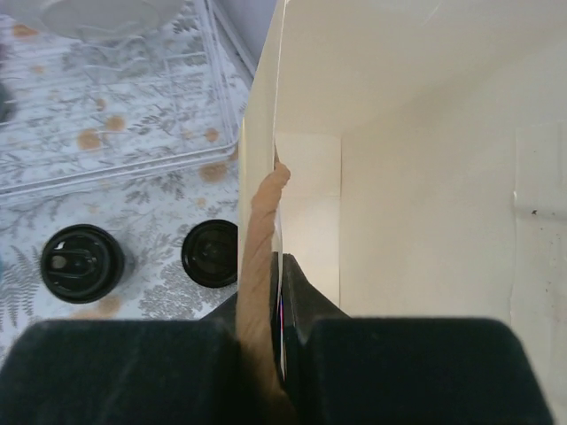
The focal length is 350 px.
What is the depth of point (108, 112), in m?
0.517
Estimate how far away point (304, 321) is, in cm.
7.7
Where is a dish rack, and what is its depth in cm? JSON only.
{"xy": [135, 106], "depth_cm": 52.3}
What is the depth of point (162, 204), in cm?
50.5
